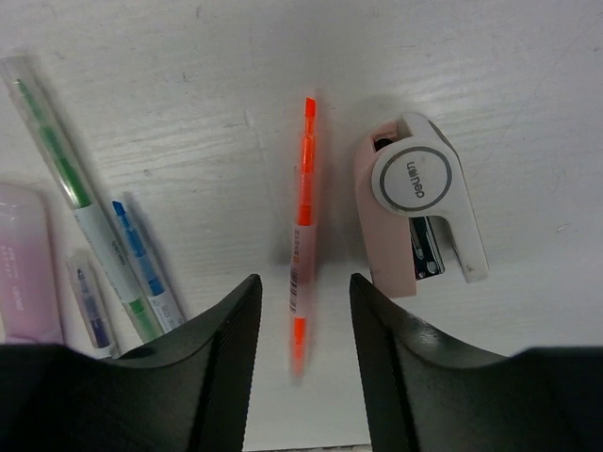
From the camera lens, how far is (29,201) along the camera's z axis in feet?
0.482

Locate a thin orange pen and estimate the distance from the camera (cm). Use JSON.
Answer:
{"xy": [303, 226], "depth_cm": 14.3}

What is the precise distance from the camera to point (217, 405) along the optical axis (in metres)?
0.074

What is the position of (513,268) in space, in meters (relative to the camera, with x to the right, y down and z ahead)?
(0.087, 0.016, 0.156)

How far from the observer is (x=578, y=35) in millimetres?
111

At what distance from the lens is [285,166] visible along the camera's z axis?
0.137 metres

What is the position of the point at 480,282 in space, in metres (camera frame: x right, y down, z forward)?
(0.075, 0.022, 0.161)

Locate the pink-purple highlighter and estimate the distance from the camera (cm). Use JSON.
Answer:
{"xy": [24, 264], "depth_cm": 15.3}

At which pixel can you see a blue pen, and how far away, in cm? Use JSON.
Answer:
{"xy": [141, 254], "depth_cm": 15.6}

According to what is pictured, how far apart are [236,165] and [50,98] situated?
0.222 feet

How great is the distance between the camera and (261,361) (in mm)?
194

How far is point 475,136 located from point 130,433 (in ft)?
0.422

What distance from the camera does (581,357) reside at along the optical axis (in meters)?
0.033

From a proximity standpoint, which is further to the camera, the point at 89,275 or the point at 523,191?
the point at 89,275

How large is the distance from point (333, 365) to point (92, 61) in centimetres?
16.8

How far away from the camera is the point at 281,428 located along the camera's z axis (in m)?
0.225

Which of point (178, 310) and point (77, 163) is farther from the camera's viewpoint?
point (178, 310)

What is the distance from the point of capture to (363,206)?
0.119 m

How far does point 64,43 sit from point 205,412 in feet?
0.403

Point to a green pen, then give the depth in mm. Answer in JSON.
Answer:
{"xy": [75, 188], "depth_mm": 140}

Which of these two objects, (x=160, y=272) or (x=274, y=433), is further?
(x=274, y=433)
